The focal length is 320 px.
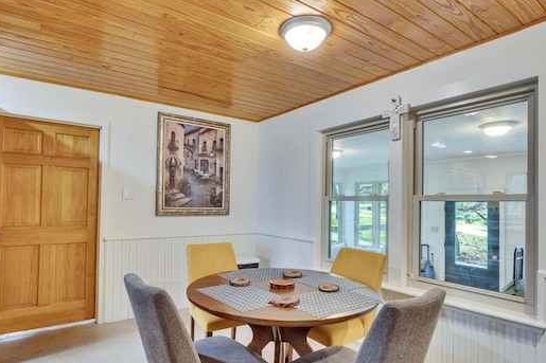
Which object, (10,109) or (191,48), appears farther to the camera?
(10,109)

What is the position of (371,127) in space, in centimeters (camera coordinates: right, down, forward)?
(86, -47, 288)

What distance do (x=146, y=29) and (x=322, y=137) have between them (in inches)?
75.1

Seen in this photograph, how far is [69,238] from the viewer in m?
2.90

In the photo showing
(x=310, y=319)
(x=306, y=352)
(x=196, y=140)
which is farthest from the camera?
(x=196, y=140)

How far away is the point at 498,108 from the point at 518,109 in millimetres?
109

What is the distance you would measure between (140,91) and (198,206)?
53.0 inches

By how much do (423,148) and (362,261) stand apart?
3.25ft

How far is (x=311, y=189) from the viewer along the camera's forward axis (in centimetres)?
329

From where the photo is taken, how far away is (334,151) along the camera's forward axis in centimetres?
329

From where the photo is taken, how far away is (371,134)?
2.92 metres

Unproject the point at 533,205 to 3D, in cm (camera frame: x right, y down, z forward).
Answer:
(152, 15, 193)

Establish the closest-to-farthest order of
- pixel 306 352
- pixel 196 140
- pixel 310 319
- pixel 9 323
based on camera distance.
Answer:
1. pixel 310 319
2. pixel 306 352
3. pixel 9 323
4. pixel 196 140

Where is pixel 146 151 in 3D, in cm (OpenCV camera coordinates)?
(-131, -30, 328)

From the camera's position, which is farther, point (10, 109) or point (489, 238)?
point (10, 109)

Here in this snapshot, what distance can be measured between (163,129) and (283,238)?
177 centimetres

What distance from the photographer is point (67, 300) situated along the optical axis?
2.87 metres

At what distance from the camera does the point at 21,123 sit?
274 centimetres

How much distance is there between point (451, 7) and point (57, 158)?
10.5 feet

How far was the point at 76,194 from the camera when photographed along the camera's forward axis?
9.71 ft

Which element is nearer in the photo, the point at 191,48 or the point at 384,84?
the point at 191,48

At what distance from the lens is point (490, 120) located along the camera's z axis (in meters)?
2.18

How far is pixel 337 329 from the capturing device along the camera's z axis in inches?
73.8
